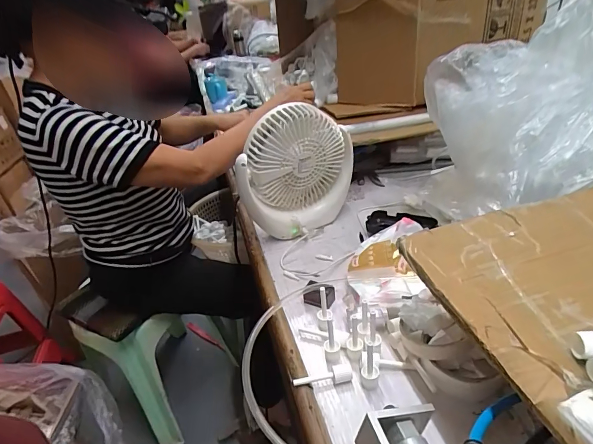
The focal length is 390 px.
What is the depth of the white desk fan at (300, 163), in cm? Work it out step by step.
Edge pixels: (293, 102), (293, 238)
Actual size ≈ 22.6 cm
Apparent size = 238 - 102 = 136 px
Distance = focal length · actual size / apparent size = 390 · 22.6 / 136 = 64.8 cm
